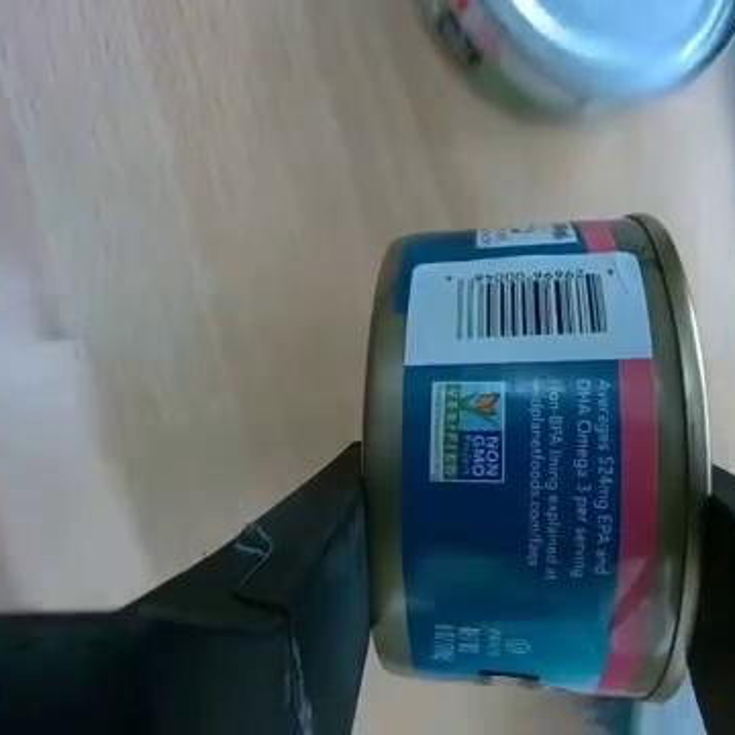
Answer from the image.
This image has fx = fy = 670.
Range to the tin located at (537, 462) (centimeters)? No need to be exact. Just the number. 8
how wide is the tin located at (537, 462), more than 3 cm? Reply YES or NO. YES
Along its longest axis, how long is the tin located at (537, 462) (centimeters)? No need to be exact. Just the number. 7
